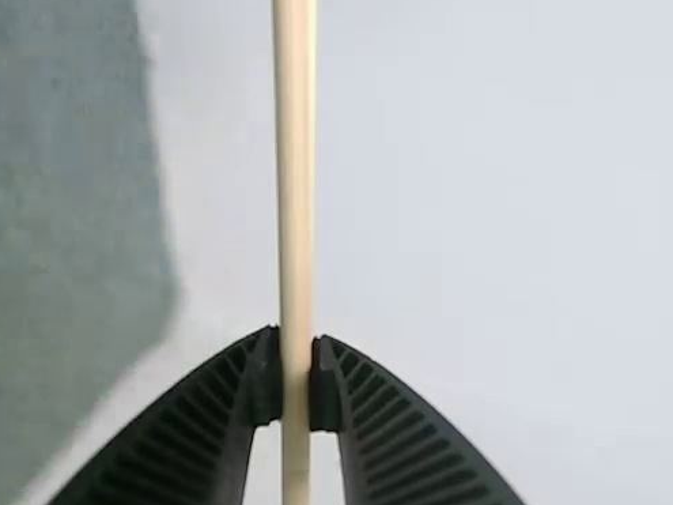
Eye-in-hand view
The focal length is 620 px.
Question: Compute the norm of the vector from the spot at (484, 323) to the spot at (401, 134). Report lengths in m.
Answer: 0.145 m

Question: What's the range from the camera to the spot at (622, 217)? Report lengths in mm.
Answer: 412 mm

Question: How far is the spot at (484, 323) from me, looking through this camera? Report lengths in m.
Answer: 0.438 m

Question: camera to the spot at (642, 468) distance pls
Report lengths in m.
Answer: 0.443 m

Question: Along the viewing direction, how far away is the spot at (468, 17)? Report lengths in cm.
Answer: 40.2 cm

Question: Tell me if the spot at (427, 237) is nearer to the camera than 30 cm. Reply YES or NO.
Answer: NO

